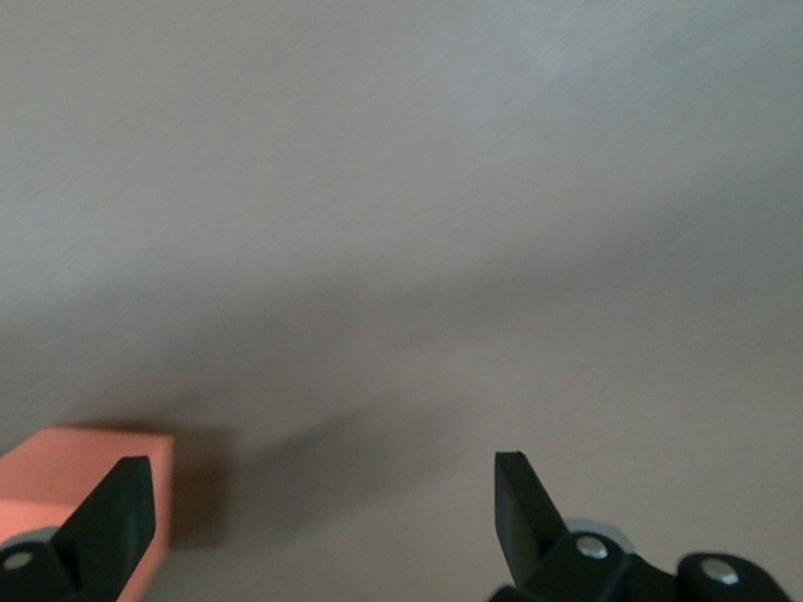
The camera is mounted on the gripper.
Left or right of the claw is the orange block?
Answer:
left
Along the direction of approach, how far does the orange block lie ahead of the tips?
Answer:
2.1 inches
Up or down, and how much, to bring the fingers in line with the orange block in the wrist camera picture?
Answer:
down by 1.4 inches
